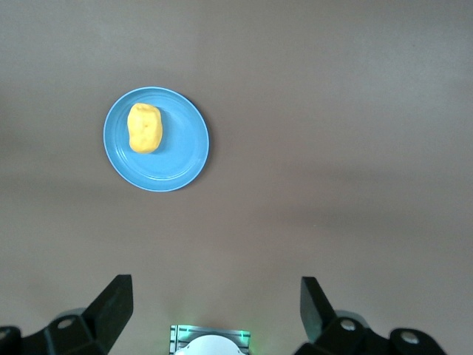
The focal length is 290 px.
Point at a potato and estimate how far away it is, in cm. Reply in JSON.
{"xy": [145, 127], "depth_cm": 49.9}
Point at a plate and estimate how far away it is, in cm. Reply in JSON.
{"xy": [177, 151], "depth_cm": 55.9}
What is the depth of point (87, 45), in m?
0.509
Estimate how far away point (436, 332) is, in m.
0.678
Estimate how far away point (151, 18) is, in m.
0.496
